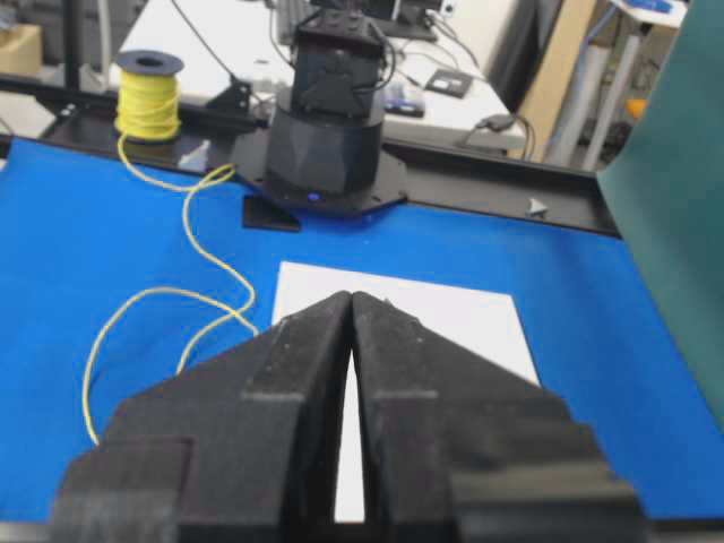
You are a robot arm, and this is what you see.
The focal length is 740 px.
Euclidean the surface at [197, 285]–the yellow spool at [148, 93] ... 30.1 cm.
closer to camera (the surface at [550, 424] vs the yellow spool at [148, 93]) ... The surface at [550, 424].
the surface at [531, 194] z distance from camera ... 94.0 cm.
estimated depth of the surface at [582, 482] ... 6.8 cm.
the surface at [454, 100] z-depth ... 126.3 cm.
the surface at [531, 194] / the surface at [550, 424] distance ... 89.6 cm.
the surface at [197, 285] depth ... 63.3 cm.
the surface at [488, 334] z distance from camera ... 64.9 cm.
